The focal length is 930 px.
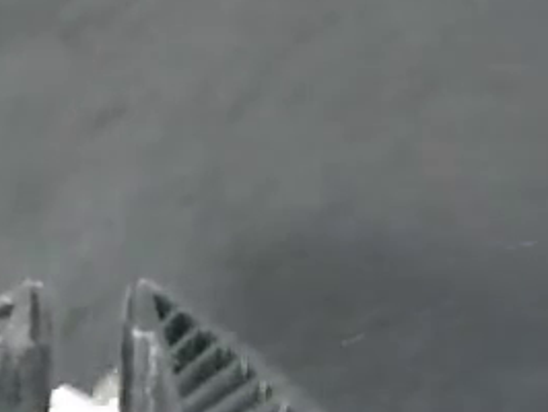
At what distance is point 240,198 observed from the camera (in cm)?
16.5

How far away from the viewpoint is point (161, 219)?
0.536 feet

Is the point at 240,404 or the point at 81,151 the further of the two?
the point at 81,151

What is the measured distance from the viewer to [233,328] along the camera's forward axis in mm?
163

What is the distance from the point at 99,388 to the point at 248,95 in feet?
0.19

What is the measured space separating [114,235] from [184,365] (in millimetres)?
51

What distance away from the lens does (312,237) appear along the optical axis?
165 millimetres

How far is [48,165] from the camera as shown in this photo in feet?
0.53

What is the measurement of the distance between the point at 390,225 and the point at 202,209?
32mm

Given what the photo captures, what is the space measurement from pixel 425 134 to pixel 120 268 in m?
0.06

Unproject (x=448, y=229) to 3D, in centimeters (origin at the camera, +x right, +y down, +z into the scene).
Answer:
(2.9, 0.4, 16.7)

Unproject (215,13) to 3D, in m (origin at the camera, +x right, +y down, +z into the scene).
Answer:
(-0.010, -0.034, 0.167)

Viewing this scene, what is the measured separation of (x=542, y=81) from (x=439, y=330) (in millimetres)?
46

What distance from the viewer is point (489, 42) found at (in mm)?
170

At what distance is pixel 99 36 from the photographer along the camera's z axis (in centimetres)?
16.6

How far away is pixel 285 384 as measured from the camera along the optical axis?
0.363ft

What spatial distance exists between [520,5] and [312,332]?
67mm

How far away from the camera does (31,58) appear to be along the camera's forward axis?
0.539ft

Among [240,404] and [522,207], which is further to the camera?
[522,207]

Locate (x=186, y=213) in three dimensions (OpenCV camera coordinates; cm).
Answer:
(-1.5, 0.1, 16.4)
